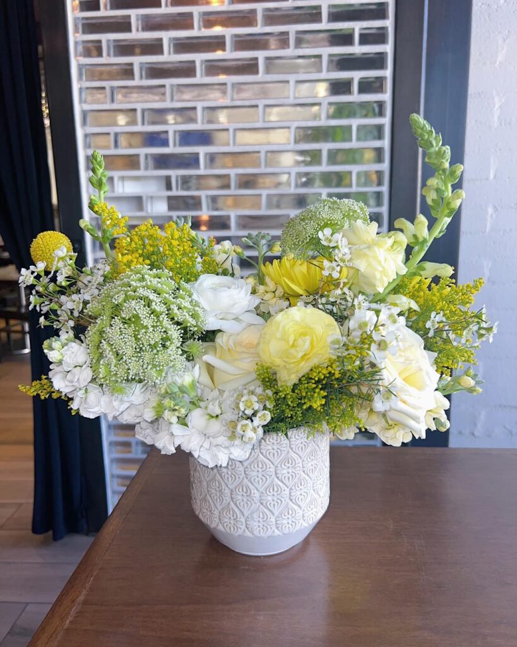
* **depth to the yellow goldenrod cluster at 452,318:** 29.7 in.
* **real distance the flower arrangement at 262,325 to the white ceramic vase at 265,493:** 5.9 in.
* **the white rose at 406,392 observed depth:** 27.1 in.
* **the white ceramic vase camera distance:** 29.8 in.
* **which farther the point at 145,489 or the point at 353,367:** The point at 145,489.
* **depth to the flower arrangement:** 29.0 in.
